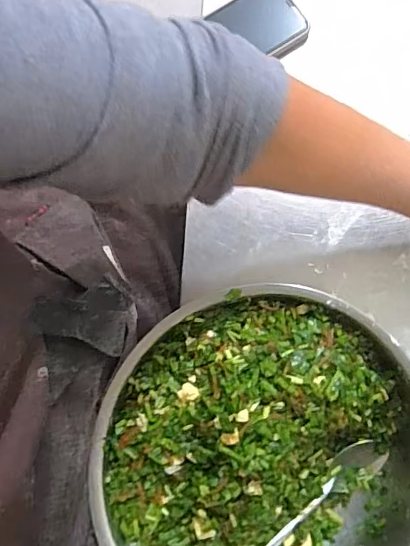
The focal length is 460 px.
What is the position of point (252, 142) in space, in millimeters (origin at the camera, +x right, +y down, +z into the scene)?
(28, -77, 263)

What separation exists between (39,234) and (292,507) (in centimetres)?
29.9

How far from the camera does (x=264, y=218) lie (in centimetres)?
44.4

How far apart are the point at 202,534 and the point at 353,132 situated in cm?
31.6

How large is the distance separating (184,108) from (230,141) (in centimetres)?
4.0

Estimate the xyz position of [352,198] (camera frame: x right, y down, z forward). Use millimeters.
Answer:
(110, -55, 326)

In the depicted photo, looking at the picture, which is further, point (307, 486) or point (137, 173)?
point (307, 486)

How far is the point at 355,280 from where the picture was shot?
16.62 inches

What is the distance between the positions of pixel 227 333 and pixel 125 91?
210 millimetres

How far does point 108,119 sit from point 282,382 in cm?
21.8

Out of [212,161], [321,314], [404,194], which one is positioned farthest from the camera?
[321,314]

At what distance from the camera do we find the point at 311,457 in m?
0.377

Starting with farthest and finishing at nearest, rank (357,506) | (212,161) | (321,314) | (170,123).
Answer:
(357,506) → (321,314) → (212,161) → (170,123)

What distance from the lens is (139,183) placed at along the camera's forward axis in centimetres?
25.4

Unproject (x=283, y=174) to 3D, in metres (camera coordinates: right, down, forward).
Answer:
(0.054, -0.068, 0.305)

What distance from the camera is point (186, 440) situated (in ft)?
1.177

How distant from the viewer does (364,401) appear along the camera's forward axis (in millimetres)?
352

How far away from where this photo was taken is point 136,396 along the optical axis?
0.371 m

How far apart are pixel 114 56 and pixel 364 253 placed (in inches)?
12.21

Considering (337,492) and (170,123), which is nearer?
(170,123)

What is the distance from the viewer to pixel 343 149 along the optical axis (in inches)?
11.37

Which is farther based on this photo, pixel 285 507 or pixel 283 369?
pixel 285 507

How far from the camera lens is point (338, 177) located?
1.005ft
